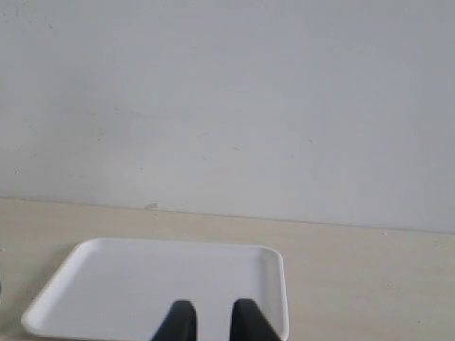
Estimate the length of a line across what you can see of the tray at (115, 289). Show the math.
Actual size ≈ 26.0 cm
Opposite edges: (45, 286), (286, 299)
Apparent size = √((286 − 45)² + (299 − 286)²) = 241 px
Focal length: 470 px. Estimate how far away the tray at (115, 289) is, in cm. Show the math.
Depth = focal length × actual size / apparent size = 470 × 26.0 / 241 = 50.7 cm
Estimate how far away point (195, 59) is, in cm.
61.7
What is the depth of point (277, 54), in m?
0.599
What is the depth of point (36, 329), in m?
0.456
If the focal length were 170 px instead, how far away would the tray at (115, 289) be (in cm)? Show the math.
Depth = focal length × actual size / apparent size = 170 × 26.0 / 241 = 18.3 cm
